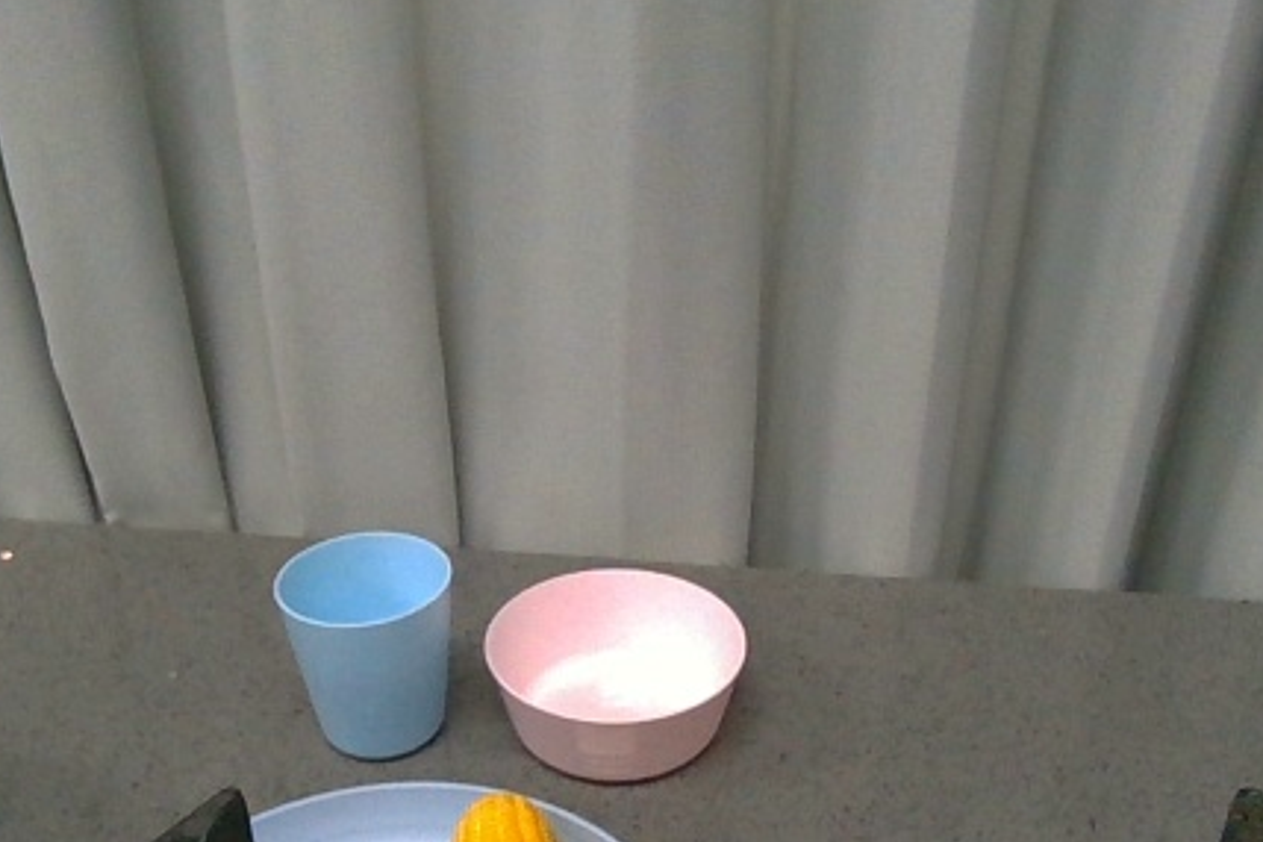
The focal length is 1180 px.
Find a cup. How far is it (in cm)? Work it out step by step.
Pixel: (363, 599)
Endpoints: (363, 534), (363, 758)
Span in pixels = 758 - 534 = 224 px
Real span ≈ 10.3 cm
Distance from the camera = focal length × real span / span in pixels = 1180 × 10.3 / 224 = 54.3 cm
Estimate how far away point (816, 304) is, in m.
0.628
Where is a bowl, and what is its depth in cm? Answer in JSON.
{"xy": [610, 660], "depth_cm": 59.0}
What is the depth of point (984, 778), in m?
0.526
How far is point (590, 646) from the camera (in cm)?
59.0
